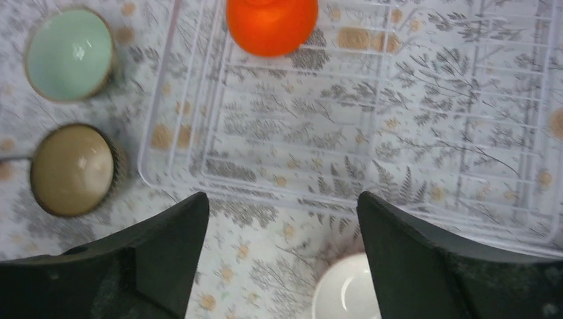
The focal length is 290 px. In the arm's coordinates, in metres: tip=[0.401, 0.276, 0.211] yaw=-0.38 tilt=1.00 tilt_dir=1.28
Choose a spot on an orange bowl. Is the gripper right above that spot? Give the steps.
Orange bowl: at (272, 22)
Spot straight below the gripper: (309, 197)
Gap right in the image ≈ -0.030 m
Gap up in the image ≈ 0.185 m
Image right, in the arm's axes = (cos(yaw), sin(yaw)) = (cos(-0.38), sin(-0.38)) = (0.929, -0.371)
Image up, in the arm's axes = (-sin(yaw), cos(yaw)) = (0.371, 0.929)
Move = gap right × image right + gap up × image up = -0.030 × (0.929, -0.371) + 0.185 × (0.371, 0.929) = (0.041, 0.183) m
Target = tip + move = (0.401, 0.276) + (0.041, 0.183) = (0.442, 0.459) m
Length of the move = √(0.041² + 0.183²) = 0.188 m
Lined up (within 0.02 m)? 0.188 ≥ 0.02, so no
